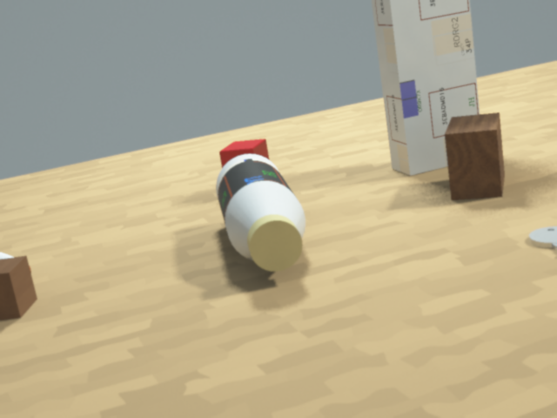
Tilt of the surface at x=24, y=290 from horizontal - 90°
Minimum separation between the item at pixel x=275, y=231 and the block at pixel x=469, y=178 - 10.9 centimeters
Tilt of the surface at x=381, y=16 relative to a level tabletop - 90°
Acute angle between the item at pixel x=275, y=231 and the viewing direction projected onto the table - 5°
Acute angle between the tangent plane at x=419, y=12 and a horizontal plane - 90°
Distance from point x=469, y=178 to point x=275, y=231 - 17.2 centimeters
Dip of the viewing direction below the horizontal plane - 16°
